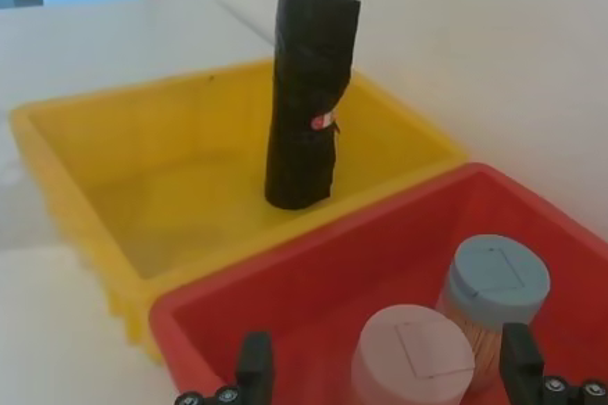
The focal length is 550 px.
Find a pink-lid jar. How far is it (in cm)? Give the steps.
Pixel: (411, 362)
Edge pixels: (351, 375), (462, 393)
Apparent span = √((462 - 351)² + (393 - 375)²) = 112 px
Physical span ≈ 4.6 cm
Depth = focal length × physical span / apparent span = 550 × 4.6 / 112 = 22.6 cm
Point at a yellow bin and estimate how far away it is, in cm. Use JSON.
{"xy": [149, 171], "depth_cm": 41.0}
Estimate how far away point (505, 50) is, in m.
0.404
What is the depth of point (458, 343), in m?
0.237
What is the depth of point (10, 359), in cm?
28.3
